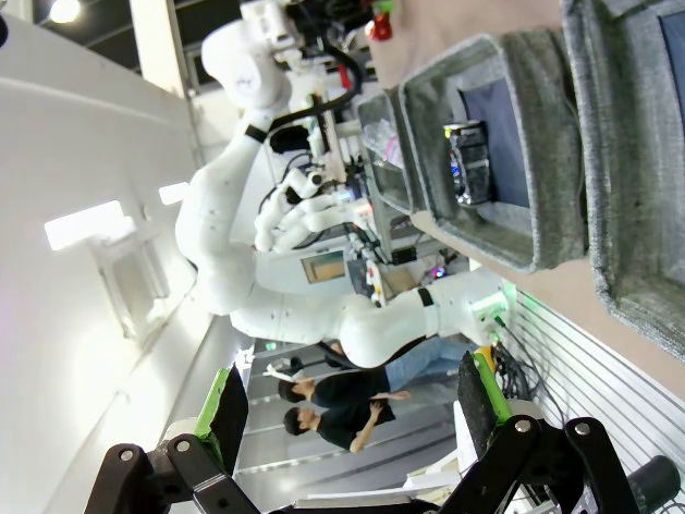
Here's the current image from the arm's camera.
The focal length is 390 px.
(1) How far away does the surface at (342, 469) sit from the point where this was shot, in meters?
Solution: about 3.631 meters
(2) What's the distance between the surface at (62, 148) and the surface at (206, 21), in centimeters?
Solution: about 455.3 centimeters
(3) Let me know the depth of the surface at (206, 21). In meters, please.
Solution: about 5.681 meters
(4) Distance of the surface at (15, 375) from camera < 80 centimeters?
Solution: no
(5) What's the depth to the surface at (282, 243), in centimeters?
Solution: about 249.6 centimeters
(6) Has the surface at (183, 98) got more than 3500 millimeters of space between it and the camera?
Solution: yes
